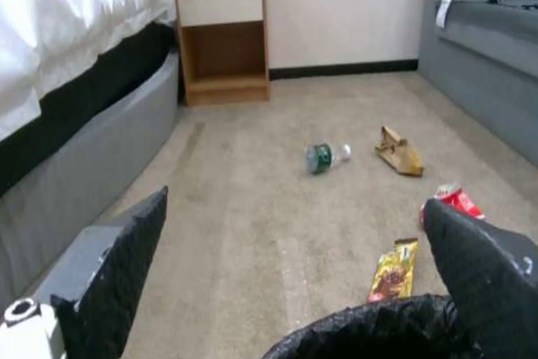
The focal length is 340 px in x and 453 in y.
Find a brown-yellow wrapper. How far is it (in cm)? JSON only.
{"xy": [394, 272], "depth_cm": 68.2}
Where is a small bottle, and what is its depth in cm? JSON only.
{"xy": [324, 156], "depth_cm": 101.0}
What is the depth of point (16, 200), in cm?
64.9
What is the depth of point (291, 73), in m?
1.865
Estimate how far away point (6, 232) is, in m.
0.635
